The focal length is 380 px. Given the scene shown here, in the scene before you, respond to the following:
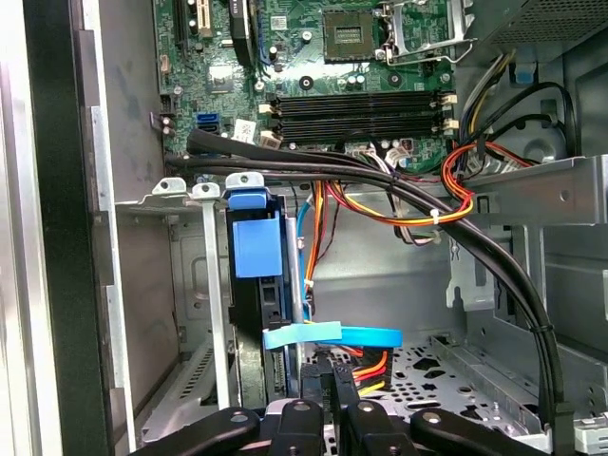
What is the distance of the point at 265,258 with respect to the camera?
173 mm

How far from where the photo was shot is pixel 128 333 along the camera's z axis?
0.22 metres

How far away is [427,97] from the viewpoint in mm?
312

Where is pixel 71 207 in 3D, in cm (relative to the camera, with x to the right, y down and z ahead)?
(-9.5, -1.0, 15.2)

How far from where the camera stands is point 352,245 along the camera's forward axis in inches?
13.18

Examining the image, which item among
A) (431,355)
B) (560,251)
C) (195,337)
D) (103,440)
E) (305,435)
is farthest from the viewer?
(195,337)

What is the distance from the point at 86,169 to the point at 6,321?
0.26m

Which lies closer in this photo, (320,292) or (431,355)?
(431,355)

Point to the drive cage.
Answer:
(204, 286)

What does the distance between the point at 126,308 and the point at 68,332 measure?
0.07 m

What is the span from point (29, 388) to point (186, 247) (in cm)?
18.2

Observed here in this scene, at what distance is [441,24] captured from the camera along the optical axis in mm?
315

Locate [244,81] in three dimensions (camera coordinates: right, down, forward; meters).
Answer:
(-0.049, -0.124, 0.308)

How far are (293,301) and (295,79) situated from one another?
205mm

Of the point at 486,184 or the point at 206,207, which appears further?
the point at 486,184

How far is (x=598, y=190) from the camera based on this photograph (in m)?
0.18

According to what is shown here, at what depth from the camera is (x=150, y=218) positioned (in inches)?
10.74

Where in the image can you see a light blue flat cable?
(332,334)

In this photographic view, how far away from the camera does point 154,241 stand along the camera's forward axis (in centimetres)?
28.3
